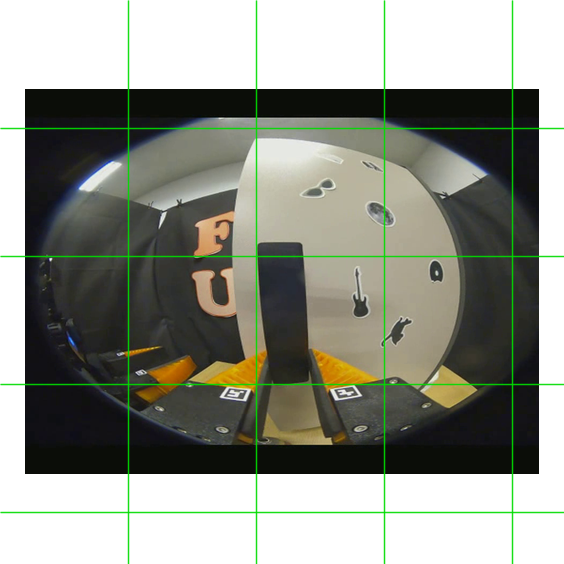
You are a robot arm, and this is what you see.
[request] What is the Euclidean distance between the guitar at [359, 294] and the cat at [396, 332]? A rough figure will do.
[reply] Roughly 0.07 m
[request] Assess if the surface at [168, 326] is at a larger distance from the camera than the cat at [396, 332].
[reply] Yes
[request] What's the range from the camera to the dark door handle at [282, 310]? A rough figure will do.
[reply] Roughly 0.12 m
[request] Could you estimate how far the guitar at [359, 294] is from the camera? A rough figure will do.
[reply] Roughly 0.17 m
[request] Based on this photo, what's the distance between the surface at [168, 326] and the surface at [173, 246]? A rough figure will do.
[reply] Roughly 0.57 m
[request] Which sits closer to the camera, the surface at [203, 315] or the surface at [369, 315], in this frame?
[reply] The surface at [369, 315]
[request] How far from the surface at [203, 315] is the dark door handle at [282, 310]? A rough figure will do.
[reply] Roughly 0.90 m
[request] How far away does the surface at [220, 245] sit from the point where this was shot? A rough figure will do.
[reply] Roughly 0.87 m
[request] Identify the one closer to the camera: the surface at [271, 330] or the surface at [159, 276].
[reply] The surface at [271, 330]
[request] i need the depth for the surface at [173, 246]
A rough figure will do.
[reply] Roughly 0.93 m
